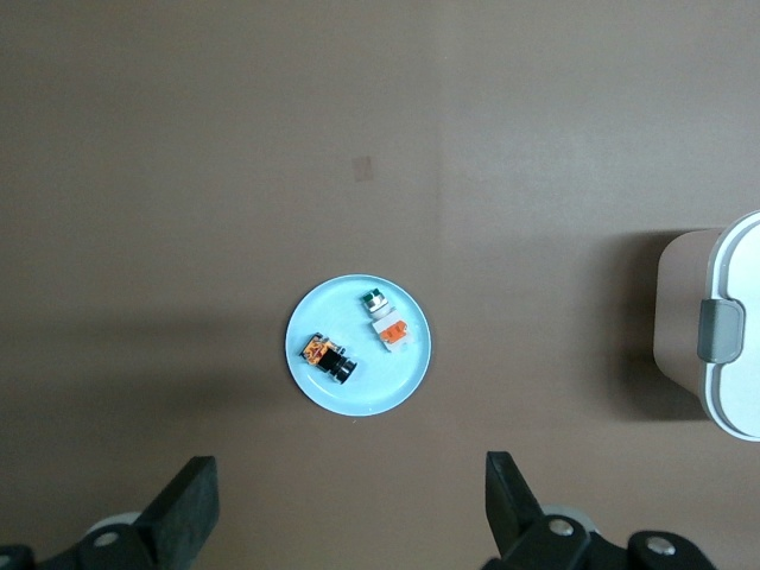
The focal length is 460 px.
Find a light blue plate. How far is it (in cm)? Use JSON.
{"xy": [372, 382], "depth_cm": 60.4}
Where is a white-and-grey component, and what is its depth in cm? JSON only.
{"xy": [385, 324], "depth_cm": 56.9}
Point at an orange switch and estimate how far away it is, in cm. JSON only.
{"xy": [324, 355], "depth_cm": 57.6}
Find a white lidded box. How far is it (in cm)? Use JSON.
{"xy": [738, 297], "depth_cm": 44.2}
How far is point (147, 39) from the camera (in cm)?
54.8
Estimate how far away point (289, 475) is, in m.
0.620
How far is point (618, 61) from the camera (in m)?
0.562
